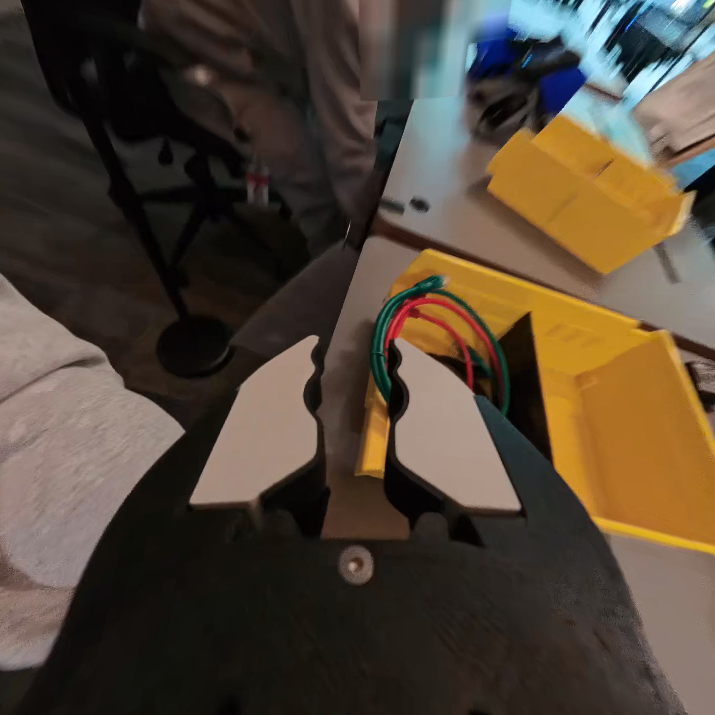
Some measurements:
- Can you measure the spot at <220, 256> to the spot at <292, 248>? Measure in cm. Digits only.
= 31.0
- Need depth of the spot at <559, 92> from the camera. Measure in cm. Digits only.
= 83.1
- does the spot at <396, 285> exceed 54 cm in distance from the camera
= No
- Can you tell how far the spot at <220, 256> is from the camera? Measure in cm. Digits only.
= 125.8
